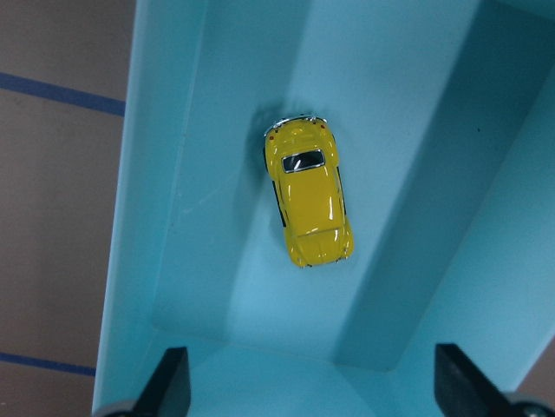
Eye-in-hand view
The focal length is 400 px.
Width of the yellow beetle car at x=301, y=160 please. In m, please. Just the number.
0.04
